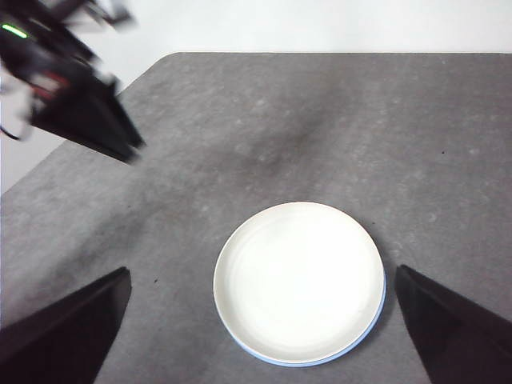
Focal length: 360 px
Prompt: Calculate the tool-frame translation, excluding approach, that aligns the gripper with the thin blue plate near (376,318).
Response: Right by 12.1cm, down by 19.4cm.

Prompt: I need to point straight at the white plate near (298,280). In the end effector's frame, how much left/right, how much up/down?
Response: Right by 4.4cm, down by 19.7cm.

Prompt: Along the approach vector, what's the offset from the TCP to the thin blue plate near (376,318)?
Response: 20.6cm.

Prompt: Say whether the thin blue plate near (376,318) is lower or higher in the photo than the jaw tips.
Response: Lower.

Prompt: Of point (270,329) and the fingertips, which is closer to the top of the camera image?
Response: The fingertips.

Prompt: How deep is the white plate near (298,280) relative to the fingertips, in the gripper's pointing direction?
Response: 27.7cm.

